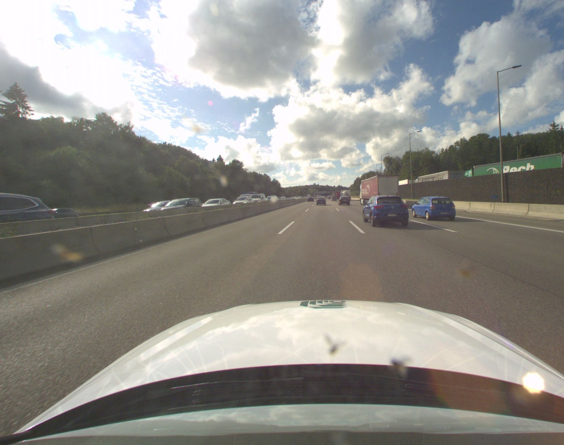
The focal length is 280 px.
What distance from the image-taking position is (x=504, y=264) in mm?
5459

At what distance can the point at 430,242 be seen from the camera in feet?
27.5

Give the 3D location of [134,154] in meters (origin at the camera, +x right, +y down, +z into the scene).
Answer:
(-38.34, -18.31, 78.91)

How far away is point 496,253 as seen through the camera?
6.50 m

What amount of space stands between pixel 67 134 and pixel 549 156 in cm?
8647

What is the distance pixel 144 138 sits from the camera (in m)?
79.9

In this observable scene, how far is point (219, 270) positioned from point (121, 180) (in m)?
73.0

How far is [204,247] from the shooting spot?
9.20 metres

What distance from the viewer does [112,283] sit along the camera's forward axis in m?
5.84

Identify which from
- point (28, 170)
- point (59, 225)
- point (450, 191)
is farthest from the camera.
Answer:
point (28, 170)

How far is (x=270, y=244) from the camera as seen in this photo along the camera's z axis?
932 cm

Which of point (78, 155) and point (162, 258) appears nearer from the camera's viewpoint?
point (162, 258)

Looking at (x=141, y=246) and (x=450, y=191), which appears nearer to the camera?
(x=141, y=246)

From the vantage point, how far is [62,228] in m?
9.02

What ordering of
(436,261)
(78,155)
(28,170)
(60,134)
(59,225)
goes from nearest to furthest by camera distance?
(436,261) → (59,225) → (28,170) → (78,155) → (60,134)

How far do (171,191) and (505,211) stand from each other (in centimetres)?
6455

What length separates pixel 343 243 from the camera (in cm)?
891

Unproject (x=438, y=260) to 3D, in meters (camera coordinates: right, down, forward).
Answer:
(3.62, 0.86, 6.11)

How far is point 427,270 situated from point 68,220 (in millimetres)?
10069

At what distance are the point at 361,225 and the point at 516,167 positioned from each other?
24.2m

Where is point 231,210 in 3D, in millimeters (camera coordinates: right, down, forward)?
(-3304, -883, 19912)

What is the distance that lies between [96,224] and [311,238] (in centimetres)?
713

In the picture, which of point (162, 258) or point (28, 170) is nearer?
point (162, 258)
